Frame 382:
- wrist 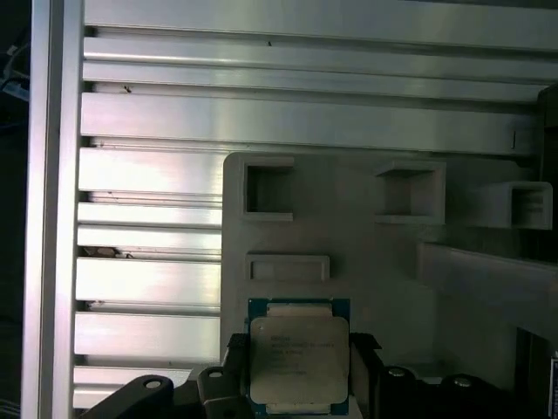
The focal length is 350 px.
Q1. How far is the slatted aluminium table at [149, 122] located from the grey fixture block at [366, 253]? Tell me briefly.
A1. It's about 18.3 centimeters.

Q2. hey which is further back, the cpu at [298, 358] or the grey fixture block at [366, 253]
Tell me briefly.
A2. The grey fixture block is the more distant one.

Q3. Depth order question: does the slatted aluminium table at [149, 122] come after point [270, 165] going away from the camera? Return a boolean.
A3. True

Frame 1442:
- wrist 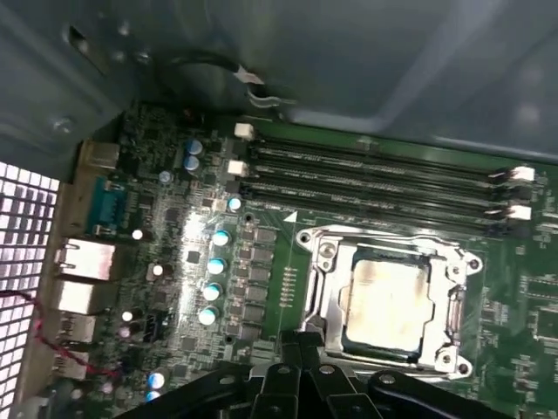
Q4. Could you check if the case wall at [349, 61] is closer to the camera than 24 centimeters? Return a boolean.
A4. True

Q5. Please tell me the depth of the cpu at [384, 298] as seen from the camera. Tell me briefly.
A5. The camera is 18.3 centimeters from the cpu at [384, 298].

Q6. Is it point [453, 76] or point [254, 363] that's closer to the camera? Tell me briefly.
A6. Point [453, 76] is in front.

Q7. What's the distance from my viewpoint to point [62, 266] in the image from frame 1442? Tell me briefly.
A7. Around 16.2 centimeters.

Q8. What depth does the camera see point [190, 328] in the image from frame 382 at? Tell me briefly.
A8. About 25.1 centimeters.

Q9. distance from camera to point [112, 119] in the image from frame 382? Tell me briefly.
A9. Around 24.8 centimeters.

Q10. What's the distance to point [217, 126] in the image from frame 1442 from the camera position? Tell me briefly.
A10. Close to 20.2 centimeters.

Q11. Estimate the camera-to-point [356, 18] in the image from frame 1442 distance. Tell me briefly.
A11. Roughly 11.3 centimeters from the viewpoint.

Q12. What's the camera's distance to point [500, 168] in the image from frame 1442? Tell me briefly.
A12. I'd estimate 19.5 centimeters.

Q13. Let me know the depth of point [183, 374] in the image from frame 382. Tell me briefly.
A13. I'd estimate 25.0 centimeters.

